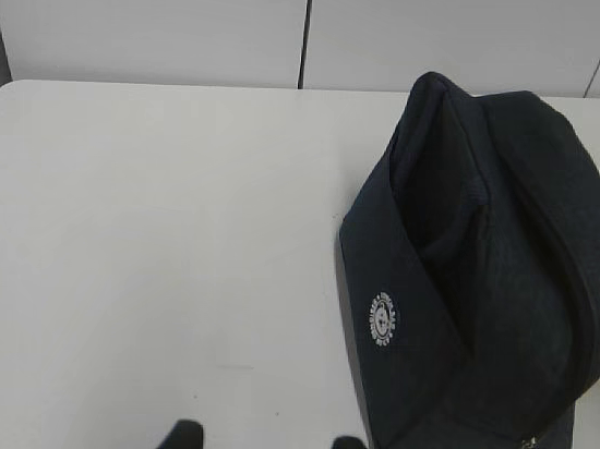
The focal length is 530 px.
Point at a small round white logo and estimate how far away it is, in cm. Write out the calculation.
Position in the image: (382, 318)
Opposite edges: (382, 292), (382, 346)
Apparent span = 346 − 292 = 54 px
Actual span ≈ 3.5 cm
Depth = focal length × actual span ÷ apparent span = 530 × 3.5 ÷ 54 = 34.4 cm
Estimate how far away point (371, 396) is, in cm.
36.6
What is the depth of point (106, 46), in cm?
63.4
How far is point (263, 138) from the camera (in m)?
0.57
